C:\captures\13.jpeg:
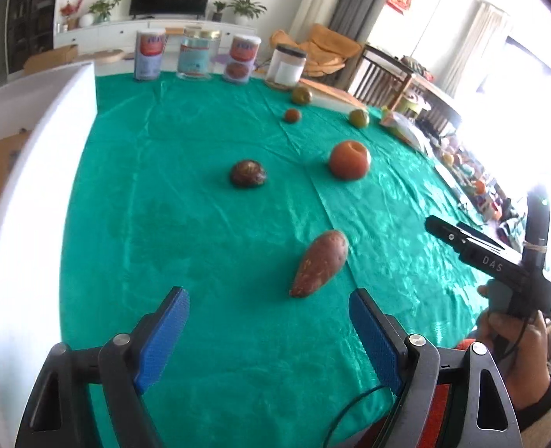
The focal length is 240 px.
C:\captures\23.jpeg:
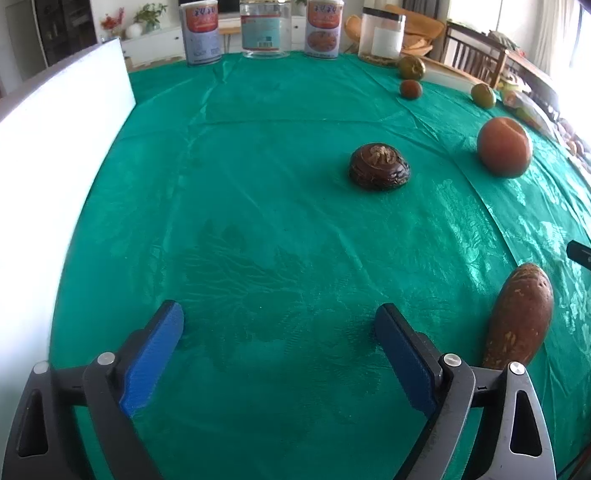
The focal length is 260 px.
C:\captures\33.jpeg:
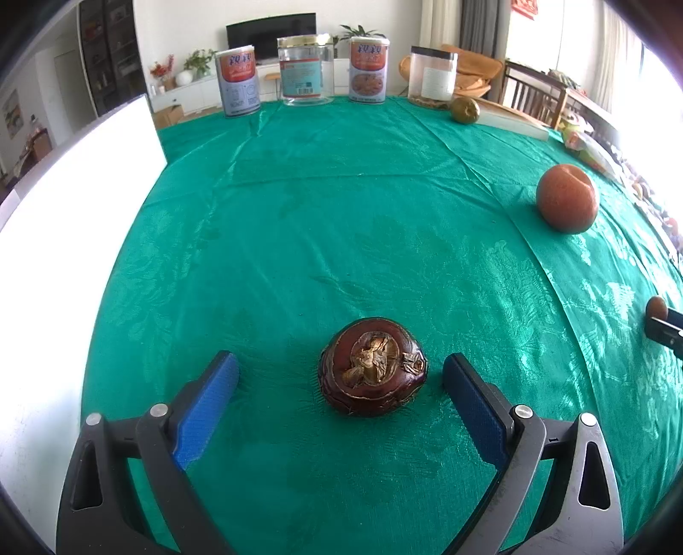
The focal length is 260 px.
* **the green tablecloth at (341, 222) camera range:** 17.3 centimeters
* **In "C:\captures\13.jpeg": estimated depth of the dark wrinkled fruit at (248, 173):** 28.1 centimeters
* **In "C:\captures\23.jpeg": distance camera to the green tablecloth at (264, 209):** 15.6 centimeters
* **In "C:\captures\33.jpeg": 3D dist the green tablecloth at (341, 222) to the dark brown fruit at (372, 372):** 11.0 centimeters
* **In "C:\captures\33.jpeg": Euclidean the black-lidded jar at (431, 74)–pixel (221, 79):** 34.0 centimeters
